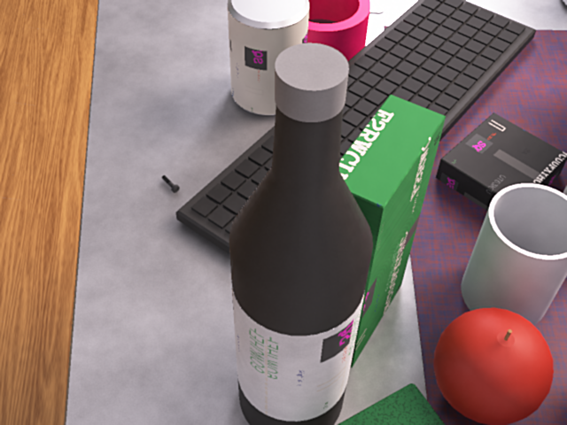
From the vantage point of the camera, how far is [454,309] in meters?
0.570

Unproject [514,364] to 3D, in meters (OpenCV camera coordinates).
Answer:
(0.148, 0.097, 0.462)

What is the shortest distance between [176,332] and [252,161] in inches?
6.95

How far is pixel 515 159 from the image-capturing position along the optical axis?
640 mm

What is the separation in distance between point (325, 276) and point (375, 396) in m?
0.205

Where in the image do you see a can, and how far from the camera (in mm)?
(261, 47), 643 mm

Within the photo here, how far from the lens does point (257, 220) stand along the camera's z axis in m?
0.350

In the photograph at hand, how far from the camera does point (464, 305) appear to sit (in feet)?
1.880

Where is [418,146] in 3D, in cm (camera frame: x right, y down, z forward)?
(8.0, -3.9, 42.4)

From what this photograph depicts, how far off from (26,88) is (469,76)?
1.279 metres

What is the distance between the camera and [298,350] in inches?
15.57

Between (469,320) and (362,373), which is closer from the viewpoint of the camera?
(469,320)

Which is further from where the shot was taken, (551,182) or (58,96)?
(58,96)

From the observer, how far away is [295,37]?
2.118 ft

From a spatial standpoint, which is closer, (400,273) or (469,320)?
(469,320)

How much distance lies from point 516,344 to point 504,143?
242 millimetres

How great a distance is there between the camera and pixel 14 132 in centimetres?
161.8

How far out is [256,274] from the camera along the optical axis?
358 mm
